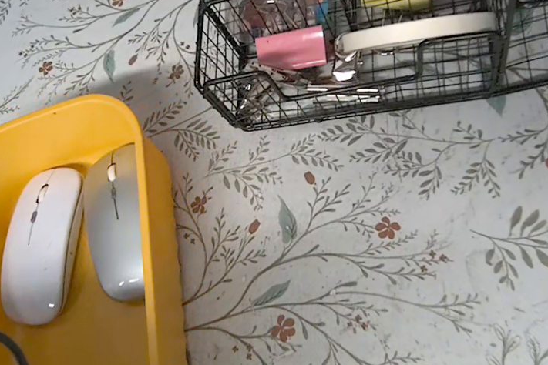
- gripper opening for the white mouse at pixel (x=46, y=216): 48mm
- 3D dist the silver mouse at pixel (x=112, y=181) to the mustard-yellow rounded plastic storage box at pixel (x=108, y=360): 119mm
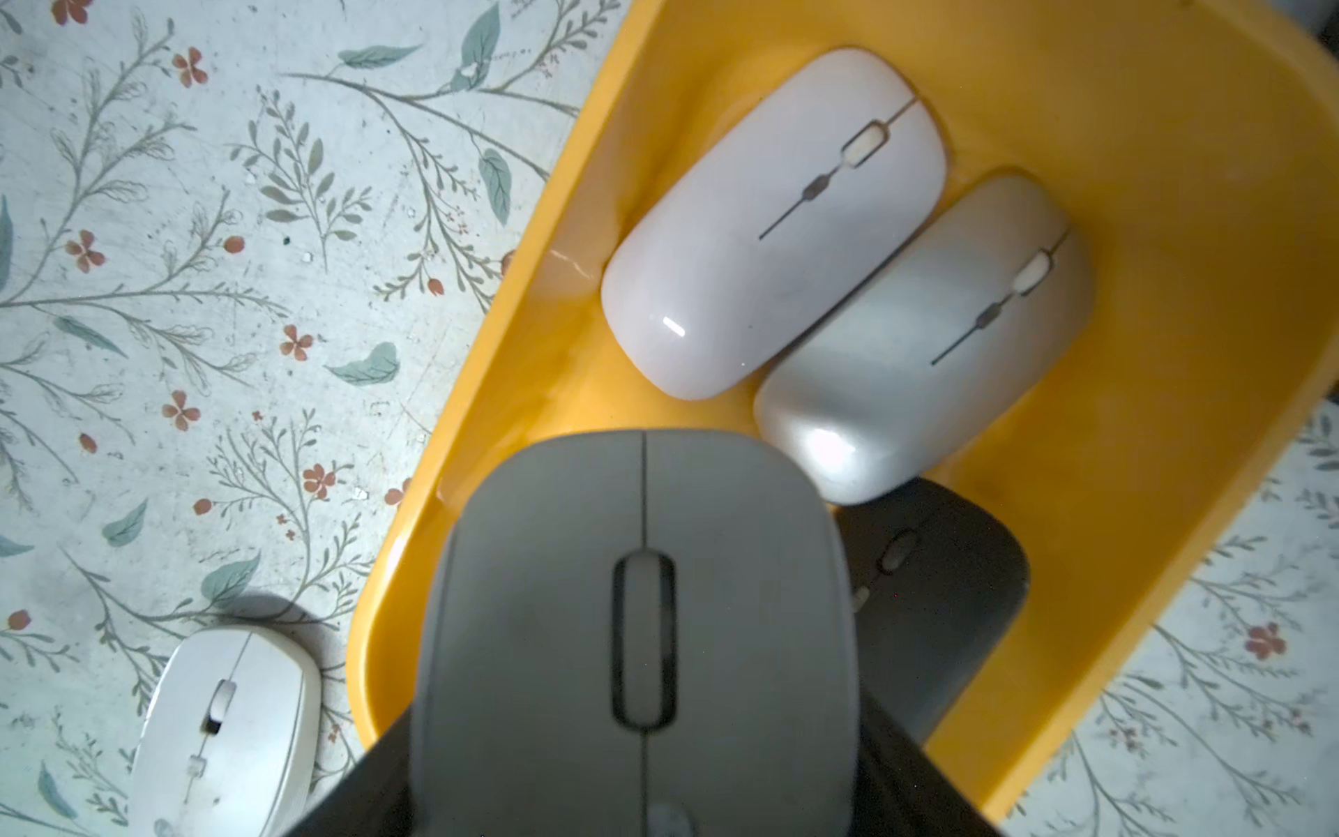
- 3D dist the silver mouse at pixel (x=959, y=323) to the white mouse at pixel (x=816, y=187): 55mm
